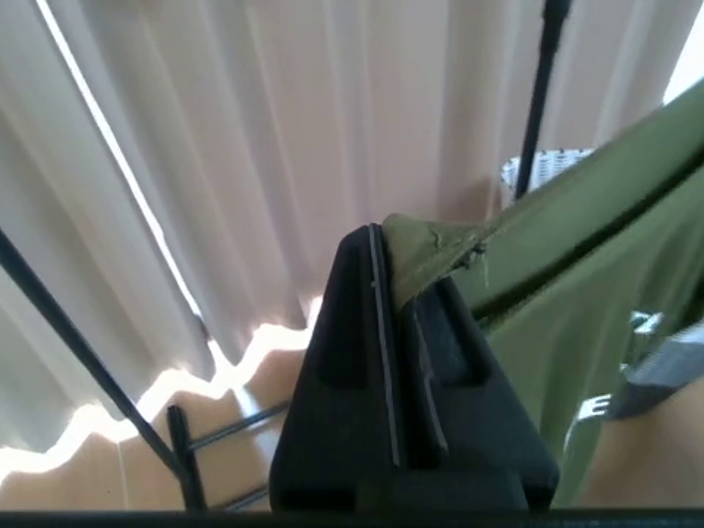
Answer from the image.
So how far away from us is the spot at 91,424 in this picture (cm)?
~108.6cm
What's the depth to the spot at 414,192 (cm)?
~107.3cm
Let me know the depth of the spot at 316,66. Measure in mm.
~818mm
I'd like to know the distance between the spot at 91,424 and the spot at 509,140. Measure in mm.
~1148mm
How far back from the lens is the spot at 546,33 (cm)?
~74.8cm
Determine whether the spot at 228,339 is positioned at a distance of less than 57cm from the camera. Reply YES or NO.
NO
